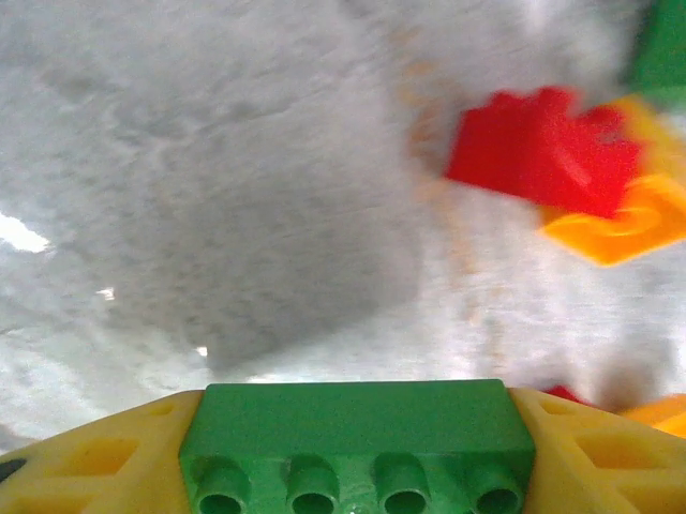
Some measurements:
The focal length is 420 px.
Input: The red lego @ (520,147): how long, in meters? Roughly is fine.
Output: approximately 0.04 meters
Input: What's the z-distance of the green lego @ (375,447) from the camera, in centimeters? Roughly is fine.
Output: approximately 7 centimeters
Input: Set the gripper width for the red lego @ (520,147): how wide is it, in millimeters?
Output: approximately 24 millimeters
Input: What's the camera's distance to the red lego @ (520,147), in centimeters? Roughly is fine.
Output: approximately 9 centimeters
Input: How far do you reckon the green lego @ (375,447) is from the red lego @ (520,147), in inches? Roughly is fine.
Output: approximately 3 inches
